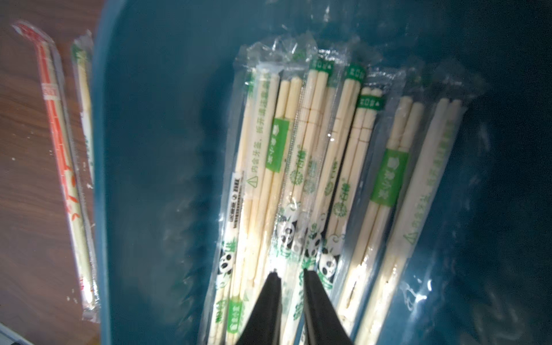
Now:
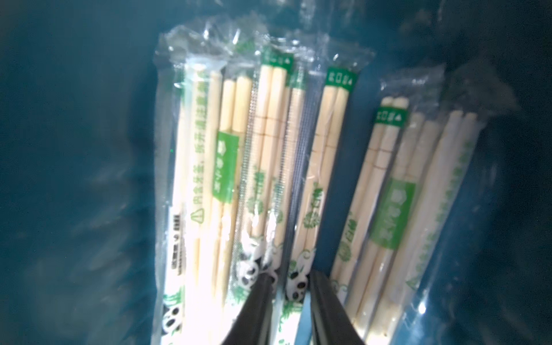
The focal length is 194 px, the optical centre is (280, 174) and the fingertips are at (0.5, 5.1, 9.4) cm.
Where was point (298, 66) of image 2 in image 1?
[337, 71]
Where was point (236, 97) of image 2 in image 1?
[289, 93]
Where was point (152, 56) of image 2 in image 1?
[232, 61]
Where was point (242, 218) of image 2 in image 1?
[286, 186]
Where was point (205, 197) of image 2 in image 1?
[260, 168]
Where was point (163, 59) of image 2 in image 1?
[240, 64]
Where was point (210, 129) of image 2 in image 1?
[268, 116]
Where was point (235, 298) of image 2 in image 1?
[275, 252]
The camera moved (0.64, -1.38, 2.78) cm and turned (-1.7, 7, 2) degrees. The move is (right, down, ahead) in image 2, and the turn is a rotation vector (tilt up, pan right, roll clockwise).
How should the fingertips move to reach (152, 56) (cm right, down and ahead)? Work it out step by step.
Same point in image 1: (232, 61)
Lens distortion: small
With the camera's turn undone = (232, 61) rotated by (1.7, -7, -2) degrees = (200, 51)
Disparity in x = 200 - 152 = 48 px
Pixels from centre = 200 - 280 = -80 px
Depth = (focal length × move right - pixels from centre × move ahead) / disparity = (194 × 0.64 - (-80) × 2.78) / 48 = (124.16 - (-222.4)) / 48 = 346.56 / 48 = 7.2 cm
Right of the camera ≈ -4.8 cm
Down from the camera ≈ -4.1 cm
From the fingertips = (right, down, depth) - fingertips = (-4.8, -4.1, 7.2) - (0.5, 5.1, 9.4) = (-5.3, -9.2, -2.2) cm
Between the fingers? no
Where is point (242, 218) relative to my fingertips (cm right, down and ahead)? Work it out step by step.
Same point in image 1: (286, 186)
Lens distortion: small
With the camera's turn undone = (286, 186) rotated by (1.7, -7, -2) degrees = (263, 180)
Disparity in y = 180 - 218 = -38 px
Pixels from centre = 180 - 174 = 6 px
Depth = (focal length × move down - pixels from centre × move ahead) / disparity = (194 × (-1.38) - 6 × 2.78) / (-38) = (-267.72 - 16.68) / (-38) = -284.4 / (-38) = 7.5 cm
Right of the camera = (x - centre x) × depth / focal length = (242 - 280) × 7.5 / 194 = -1.5 cm
Down from the camera = (y - centre y) × depth / focal length = (218 - 174) × 7.5 / 194 = 1.7 cm
From the fingertips = (right, down, depth) - fingertips = (-1.5, 1.7, 7.5) - (0.5, 5.1, 9.4) = (-2.0, -3.4, -1.9) cm
Between the fingers? no
